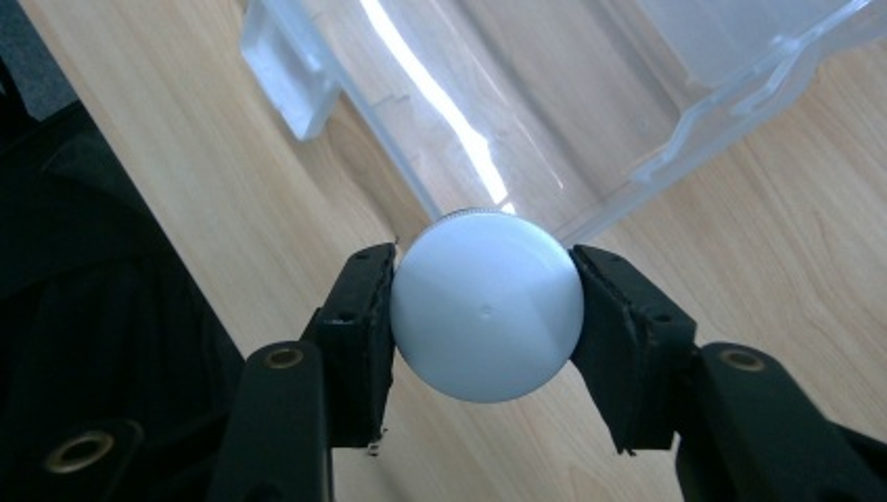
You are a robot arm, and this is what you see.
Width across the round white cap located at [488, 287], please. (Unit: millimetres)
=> 37 millimetres
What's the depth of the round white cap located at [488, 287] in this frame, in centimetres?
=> 8.6 centimetres
